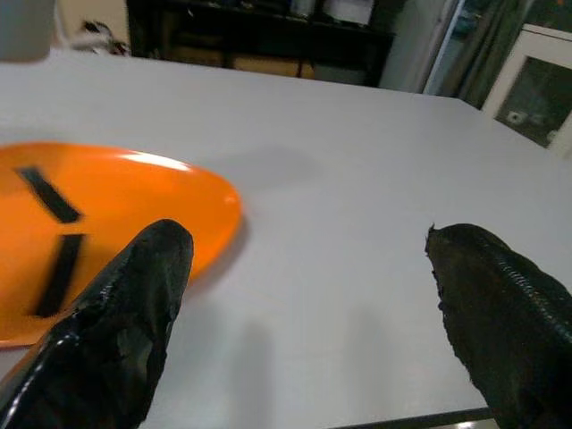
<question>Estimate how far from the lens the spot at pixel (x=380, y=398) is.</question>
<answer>20.9 centimetres, roughly.</answer>
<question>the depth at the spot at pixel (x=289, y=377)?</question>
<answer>Roughly 21.0 centimetres from the viewpoint.</answer>
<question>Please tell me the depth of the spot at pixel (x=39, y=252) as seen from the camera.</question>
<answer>The depth is 24.6 centimetres.</answer>
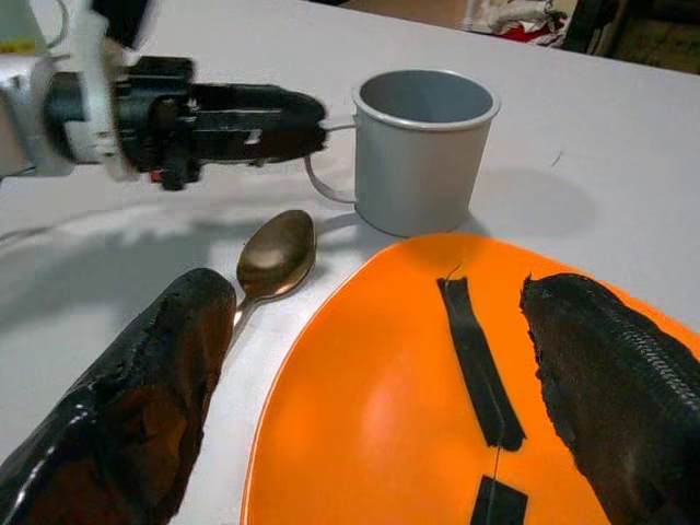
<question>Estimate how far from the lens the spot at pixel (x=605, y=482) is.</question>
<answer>7.4 centimetres, roughly.</answer>
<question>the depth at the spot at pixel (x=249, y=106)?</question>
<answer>Roughly 23.6 centimetres from the viewpoint.</answer>
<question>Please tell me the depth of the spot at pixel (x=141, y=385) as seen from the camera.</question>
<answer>The depth is 6.3 centimetres.</answer>
